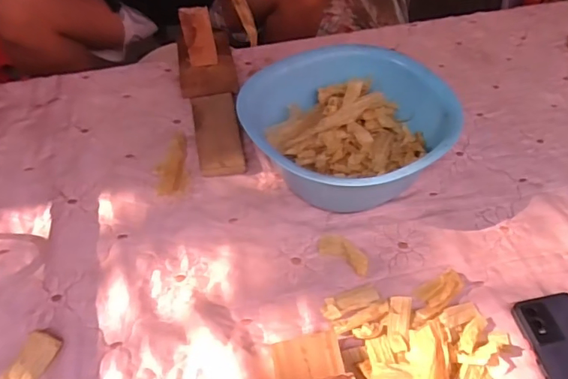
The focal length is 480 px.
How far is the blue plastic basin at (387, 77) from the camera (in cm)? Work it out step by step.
Opposite edges: (238, 120), (463, 120)
Physical size ~ 30.7 cm
Size in pixels = 463 - 238 = 225 px
Distance from the camera = focal length * physical size / size in pixels = 480 * 30.7 / 225 = 65.5 cm
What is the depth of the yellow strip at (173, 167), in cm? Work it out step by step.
Opposite edges: (174, 134), (175, 193)
Physical size ~ 8.4 cm
Size in pixels = sqrt((175 - 174)**2 + (193 - 134)**2) = 59 px
Distance from the camera = focal length * physical size / size in pixels = 480 * 8.4 / 59 = 68.3 cm
